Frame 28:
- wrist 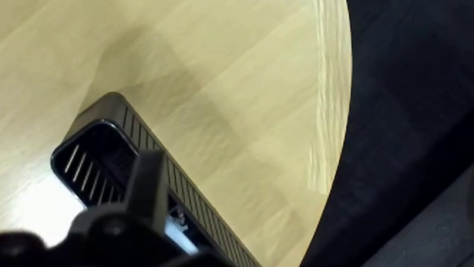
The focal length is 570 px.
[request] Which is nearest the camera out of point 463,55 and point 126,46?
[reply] Point 126,46.
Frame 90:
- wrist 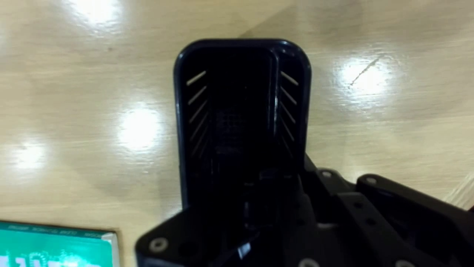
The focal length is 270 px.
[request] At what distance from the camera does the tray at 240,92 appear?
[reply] 22.1 centimetres.
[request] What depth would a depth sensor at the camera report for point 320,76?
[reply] 26.2 centimetres.
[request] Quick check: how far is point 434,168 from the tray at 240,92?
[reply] 22.7 centimetres.
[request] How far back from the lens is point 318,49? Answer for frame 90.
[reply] 25.5 centimetres.
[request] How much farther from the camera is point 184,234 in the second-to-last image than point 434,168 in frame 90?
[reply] 13.9 centimetres.
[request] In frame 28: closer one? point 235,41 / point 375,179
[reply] Point 235,41.
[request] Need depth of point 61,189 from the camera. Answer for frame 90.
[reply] 31.0 centimetres.
